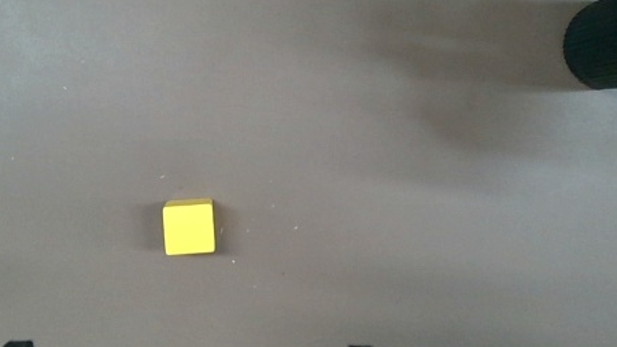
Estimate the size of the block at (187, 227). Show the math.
True size ≈ 5.5 cm
Opposite edges: (162, 229), (217, 225)
Size in pixels = √((217 - 162)² + (229 - 225)²) = 55 px
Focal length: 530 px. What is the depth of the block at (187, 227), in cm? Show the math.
Distance = focal length · true size / size in pixels = 530 · 5.5 / 55 = 53.0 cm
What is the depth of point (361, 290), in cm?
58.6
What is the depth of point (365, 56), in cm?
56.8
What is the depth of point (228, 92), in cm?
56.9
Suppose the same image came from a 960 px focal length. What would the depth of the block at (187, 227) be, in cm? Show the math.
Distance = focal length · true size / size in pixels = 960 · 5.5 / 55 = 96.0 cm
